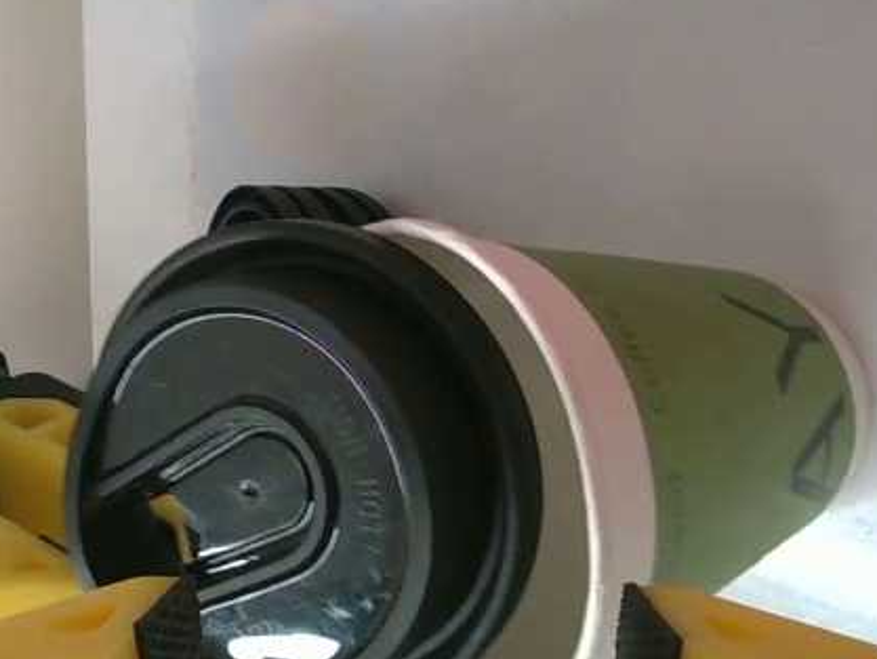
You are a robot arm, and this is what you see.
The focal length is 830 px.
Prompt: From the wrist camera, does the cup near x=678, y=388 show up left or right of the gripper? Format: JSON
Response: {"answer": "right"}

Prompt: Please report the distance between the lens and the cup near x=678, y=388. Measure in cm. Format: JSON
Response: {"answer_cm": 13.0}

Prompt: In the wrist cam view, is the cup near x=678, y=388 up or down from where the gripper points, and by how much? Measure in cm. Format: JSON Positive means down.
Response: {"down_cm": -0.5}

